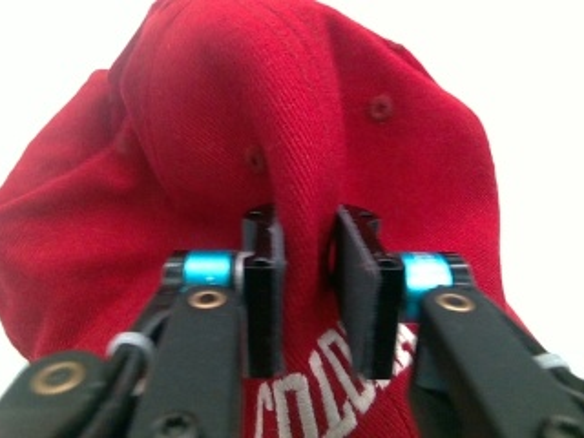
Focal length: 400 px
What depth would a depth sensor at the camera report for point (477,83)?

That's 27.0 cm.

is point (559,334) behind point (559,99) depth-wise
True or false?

false

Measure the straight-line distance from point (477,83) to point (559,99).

The distance is about 5.4 cm.

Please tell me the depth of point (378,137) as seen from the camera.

14.2 cm or so.

